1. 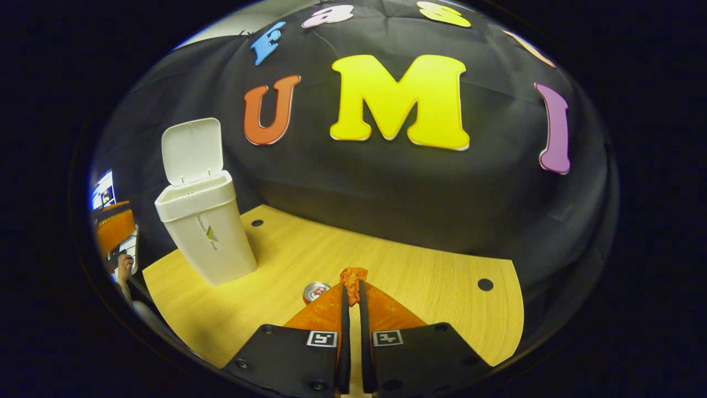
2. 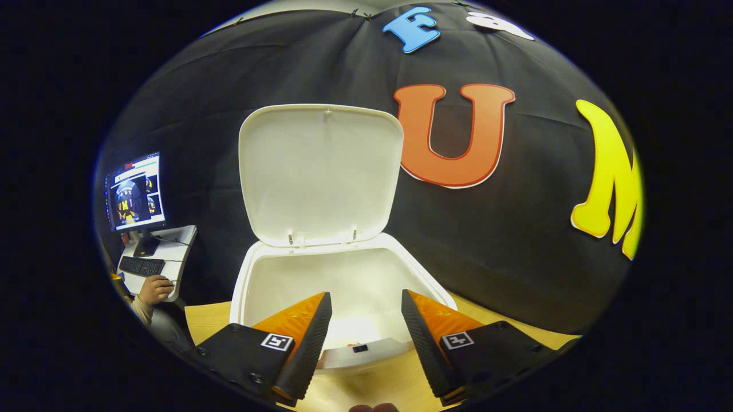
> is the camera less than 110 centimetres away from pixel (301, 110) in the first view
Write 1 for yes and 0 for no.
1
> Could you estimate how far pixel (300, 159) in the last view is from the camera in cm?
19.6 centimetres
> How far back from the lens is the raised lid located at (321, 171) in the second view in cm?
21.2 centimetres
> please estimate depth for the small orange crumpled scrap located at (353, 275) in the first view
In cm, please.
14.2 centimetres
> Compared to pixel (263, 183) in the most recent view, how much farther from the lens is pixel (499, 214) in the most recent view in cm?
11.0 centimetres
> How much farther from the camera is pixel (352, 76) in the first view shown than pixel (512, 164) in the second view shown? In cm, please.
11.2 centimetres
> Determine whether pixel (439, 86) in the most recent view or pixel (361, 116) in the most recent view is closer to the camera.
pixel (361, 116) in the most recent view
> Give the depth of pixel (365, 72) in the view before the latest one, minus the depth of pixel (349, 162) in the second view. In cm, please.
13.9 centimetres
